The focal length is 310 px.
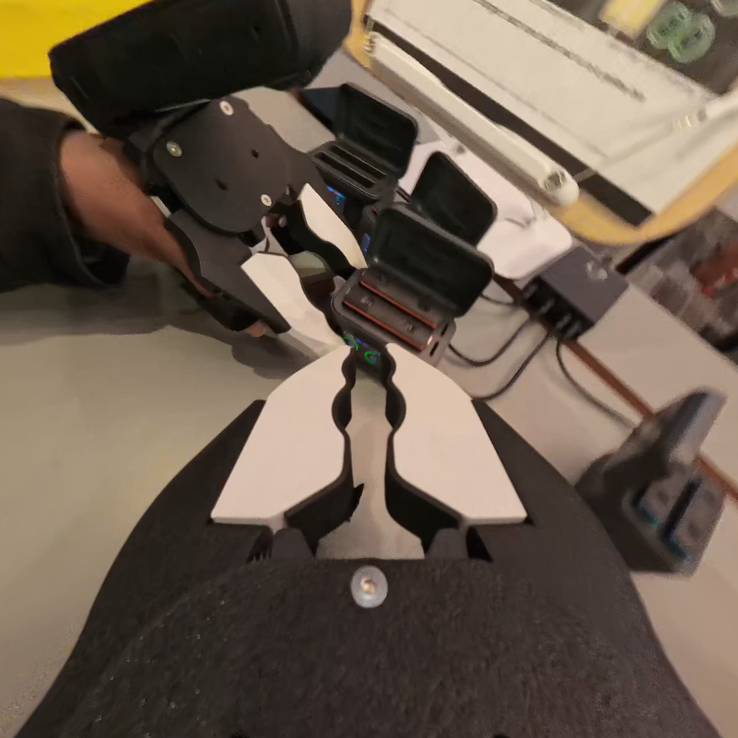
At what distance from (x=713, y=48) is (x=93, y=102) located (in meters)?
0.309

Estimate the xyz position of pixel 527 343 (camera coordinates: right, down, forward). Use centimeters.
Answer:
(14.5, -2.4, 28.3)

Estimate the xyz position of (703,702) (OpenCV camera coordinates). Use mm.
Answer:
(190, 189, 176)

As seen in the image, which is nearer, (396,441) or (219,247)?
(396,441)

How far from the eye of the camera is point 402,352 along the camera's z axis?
0.391ft

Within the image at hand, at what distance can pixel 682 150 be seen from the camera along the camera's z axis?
184 mm

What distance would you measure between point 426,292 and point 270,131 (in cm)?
12.5

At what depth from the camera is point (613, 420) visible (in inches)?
10.32

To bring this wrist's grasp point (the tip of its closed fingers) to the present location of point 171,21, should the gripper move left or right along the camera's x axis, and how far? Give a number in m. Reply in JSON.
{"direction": "left", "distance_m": 0.058}

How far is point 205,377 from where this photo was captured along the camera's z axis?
0.646 ft

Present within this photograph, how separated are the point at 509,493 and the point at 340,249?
0.179 meters

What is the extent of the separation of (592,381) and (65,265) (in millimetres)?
385

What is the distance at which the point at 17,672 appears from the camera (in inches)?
4.80

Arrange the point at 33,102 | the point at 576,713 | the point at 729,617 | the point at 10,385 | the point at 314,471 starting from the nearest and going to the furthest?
the point at 576,713 < the point at 314,471 < the point at 10,385 < the point at 729,617 < the point at 33,102

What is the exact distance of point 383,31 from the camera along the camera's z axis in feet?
0.846

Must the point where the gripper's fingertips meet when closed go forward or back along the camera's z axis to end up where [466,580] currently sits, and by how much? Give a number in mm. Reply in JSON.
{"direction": "back", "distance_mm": 94}

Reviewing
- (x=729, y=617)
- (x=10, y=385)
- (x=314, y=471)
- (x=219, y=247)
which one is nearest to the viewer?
(x=314, y=471)

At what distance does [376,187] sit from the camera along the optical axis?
0.844 ft

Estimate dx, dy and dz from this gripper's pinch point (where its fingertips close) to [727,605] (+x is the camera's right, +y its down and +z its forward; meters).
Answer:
(0.240, 0.167, 0.063)

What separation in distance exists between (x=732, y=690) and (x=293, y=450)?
1.006 feet

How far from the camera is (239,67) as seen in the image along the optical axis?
95mm

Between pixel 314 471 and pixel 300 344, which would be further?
pixel 300 344

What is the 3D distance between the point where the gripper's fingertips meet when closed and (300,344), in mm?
58

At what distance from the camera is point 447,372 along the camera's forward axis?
0.245 metres

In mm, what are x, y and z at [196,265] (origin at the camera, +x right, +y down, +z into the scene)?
(-79, -47, 141)

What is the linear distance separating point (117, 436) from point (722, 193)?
0.372m

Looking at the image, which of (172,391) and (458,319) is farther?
(458,319)
